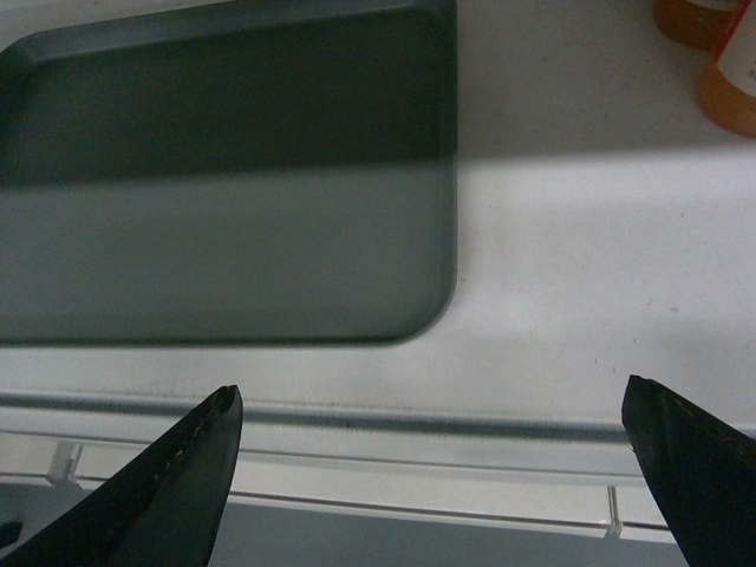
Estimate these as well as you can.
Estimate depth: the tray @ (226, 190). No need to be exact. -> 269 mm
Exercise: find the lateral displacement from the fingertips to the tray @ (226, 190). No need to be exact. -> 105 mm left
